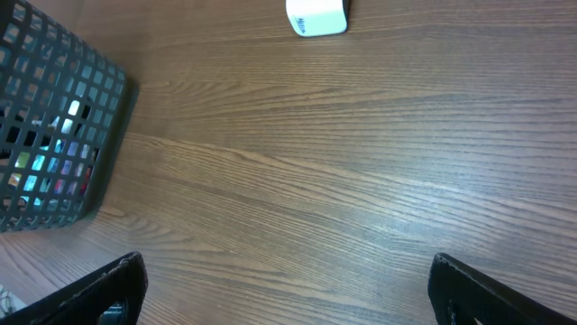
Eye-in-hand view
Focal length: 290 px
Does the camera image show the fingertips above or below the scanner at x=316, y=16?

The fingertips appear below the scanner at x=316, y=16 in the camera image.

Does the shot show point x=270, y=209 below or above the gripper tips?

In the shot, point x=270, y=209 is above the gripper tips.

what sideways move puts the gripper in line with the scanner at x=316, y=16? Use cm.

It's 4.4 centimeters right.

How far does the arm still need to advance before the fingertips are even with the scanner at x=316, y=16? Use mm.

I'd say 419 millimeters.

